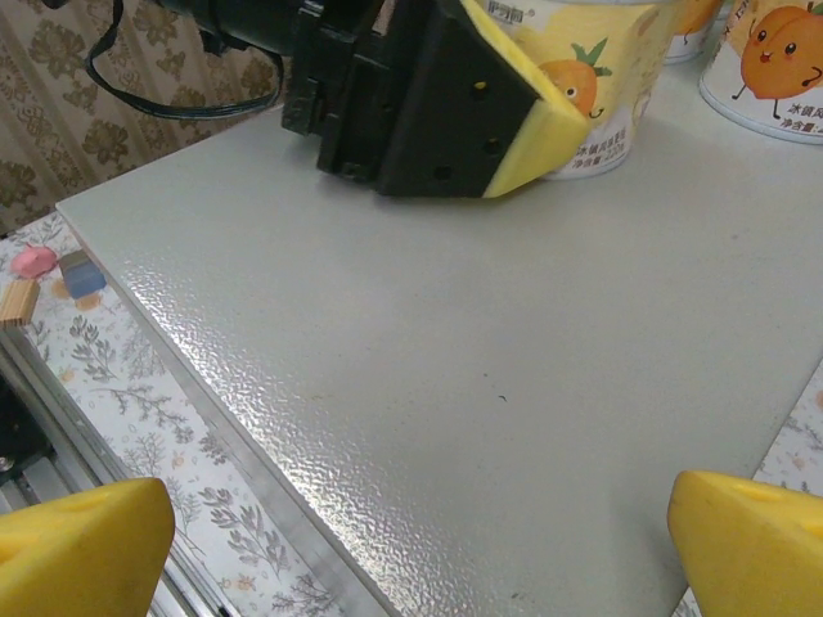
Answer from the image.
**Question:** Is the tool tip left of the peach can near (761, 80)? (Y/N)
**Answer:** Y

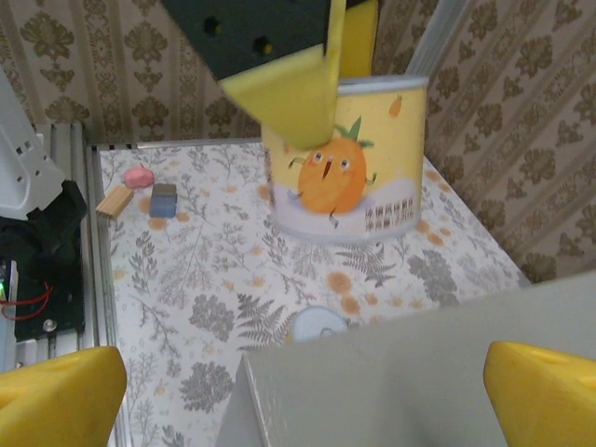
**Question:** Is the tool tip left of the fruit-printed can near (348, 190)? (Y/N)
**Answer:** Y

